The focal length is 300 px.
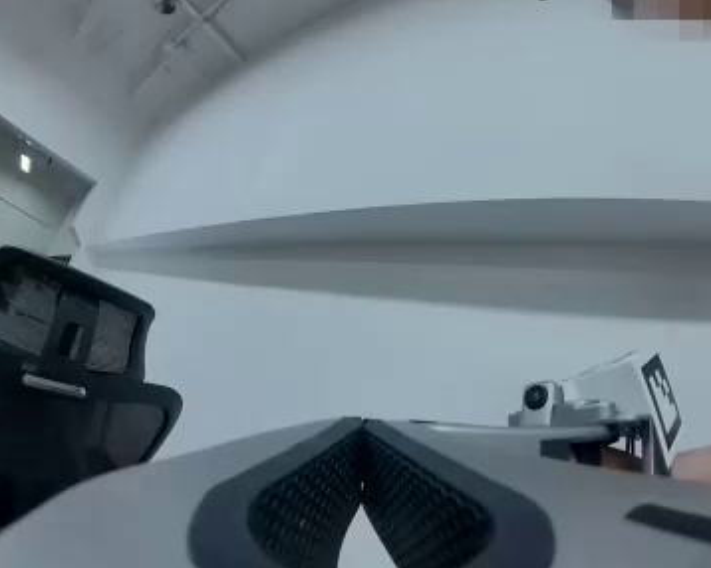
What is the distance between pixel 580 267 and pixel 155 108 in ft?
13.000

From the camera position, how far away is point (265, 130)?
1.151 meters

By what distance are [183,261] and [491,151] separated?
1508mm

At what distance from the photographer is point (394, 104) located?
2.628 ft

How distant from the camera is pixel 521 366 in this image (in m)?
0.569

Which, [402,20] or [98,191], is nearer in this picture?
[402,20]

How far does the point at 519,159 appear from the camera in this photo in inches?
21.16

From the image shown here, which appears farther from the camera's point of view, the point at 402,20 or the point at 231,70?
the point at 231,70

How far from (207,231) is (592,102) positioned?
4.253 ft

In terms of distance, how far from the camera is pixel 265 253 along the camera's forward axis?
3.682 feet

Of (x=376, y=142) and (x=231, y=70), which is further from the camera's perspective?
(x=231, y=70)

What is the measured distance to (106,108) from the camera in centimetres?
246.0

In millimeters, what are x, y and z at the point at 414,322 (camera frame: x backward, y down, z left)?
(-732, 97, -145)

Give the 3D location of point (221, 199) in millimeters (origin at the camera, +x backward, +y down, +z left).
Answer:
(-1103, -332, 529)

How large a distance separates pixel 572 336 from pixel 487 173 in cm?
38.4

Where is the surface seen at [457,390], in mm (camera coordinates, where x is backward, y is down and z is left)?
(-619, 235, -224)

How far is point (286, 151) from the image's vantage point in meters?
0.989

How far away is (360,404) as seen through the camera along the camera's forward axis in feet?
2.366

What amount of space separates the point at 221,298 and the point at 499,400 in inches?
41.71

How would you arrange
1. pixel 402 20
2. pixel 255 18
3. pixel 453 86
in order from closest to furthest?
pixel 453 86
pixel 402 20
pixel 255 18

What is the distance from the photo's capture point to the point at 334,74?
1.061 m

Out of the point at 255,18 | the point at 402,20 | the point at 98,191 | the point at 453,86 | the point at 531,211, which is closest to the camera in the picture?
the point at 531,211

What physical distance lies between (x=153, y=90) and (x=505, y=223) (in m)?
3.595
